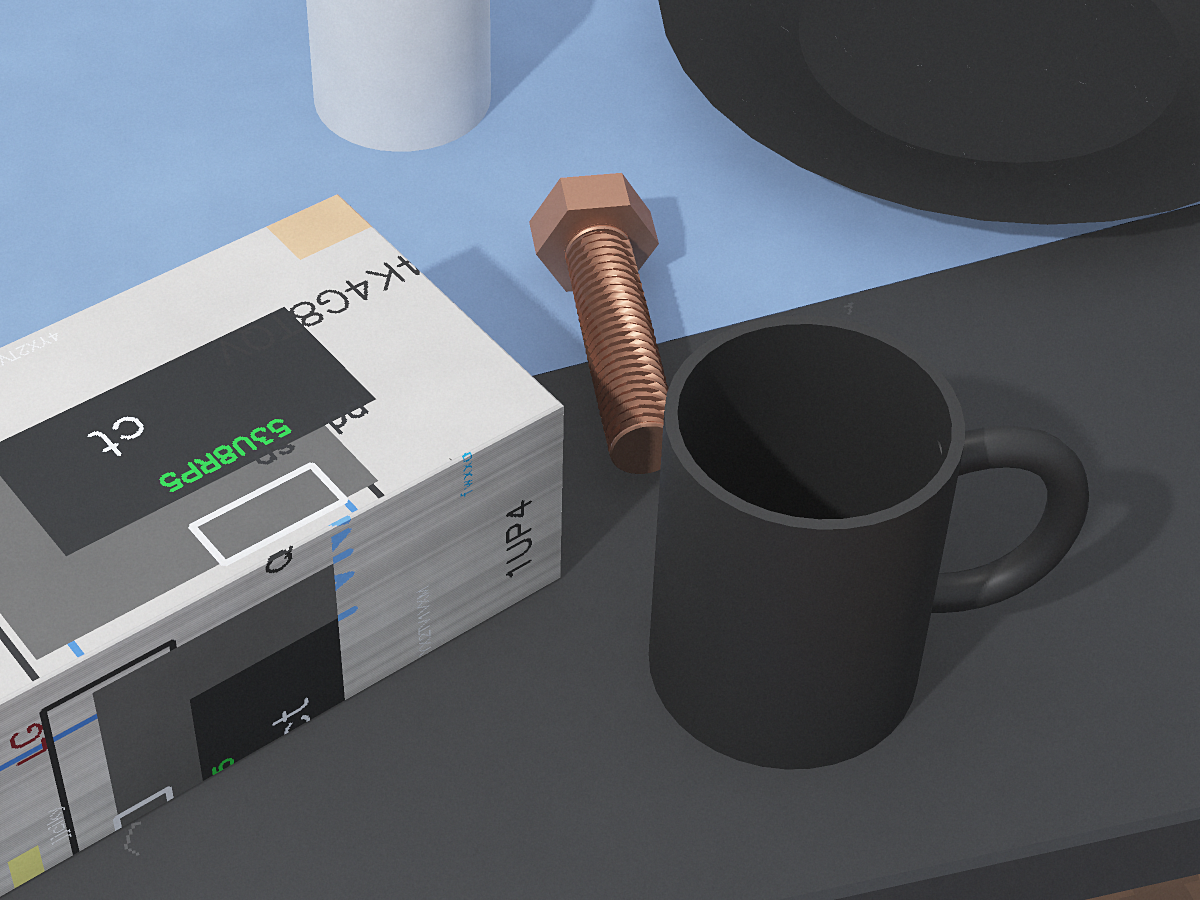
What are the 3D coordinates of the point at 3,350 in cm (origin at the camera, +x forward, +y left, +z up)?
(57.6, 14.6, 2.4)

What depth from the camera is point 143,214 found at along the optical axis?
2.334ft

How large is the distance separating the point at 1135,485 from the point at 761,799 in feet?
0.495

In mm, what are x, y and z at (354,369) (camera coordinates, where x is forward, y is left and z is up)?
(575, 60, 20)

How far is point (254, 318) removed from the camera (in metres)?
0.586

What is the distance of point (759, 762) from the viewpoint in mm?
575

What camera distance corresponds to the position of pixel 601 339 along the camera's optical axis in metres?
0.648

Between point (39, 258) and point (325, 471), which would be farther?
point (39, 258)

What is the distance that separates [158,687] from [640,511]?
153mm

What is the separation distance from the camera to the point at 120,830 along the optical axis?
1.831 feet

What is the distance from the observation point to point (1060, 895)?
22.81 inches

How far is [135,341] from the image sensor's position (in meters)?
0.580

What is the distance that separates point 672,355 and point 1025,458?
0.496ft

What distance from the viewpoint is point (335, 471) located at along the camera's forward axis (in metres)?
0.551

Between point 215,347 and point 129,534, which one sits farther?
point 215,347

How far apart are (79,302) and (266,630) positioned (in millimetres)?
177

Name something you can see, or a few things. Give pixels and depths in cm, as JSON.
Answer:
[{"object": "bolt", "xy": [610, 304], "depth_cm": 65.3}]

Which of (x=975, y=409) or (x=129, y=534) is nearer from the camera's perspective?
(x=129, y=534)
